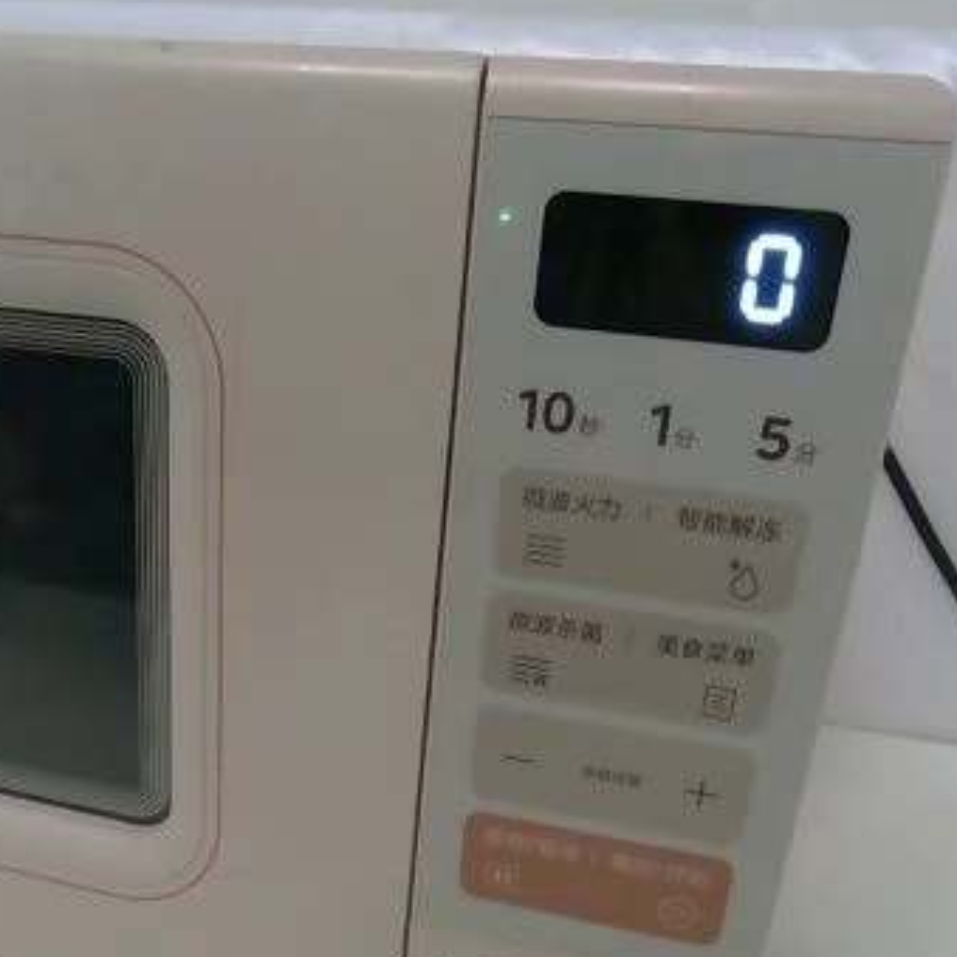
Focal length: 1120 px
the display near 693,272 how wide
Report lengths in m. Digits only.

0.023

How long is the display near 693,272 from one end to the other (m)? Digits only.

0.051

The orange-pink key near 599,876, length end to end (m)? Digits only.

0.057

distance from the orange-pink key near 599,876 to the control panel near 656,645 (m)? Digits only.

0.056

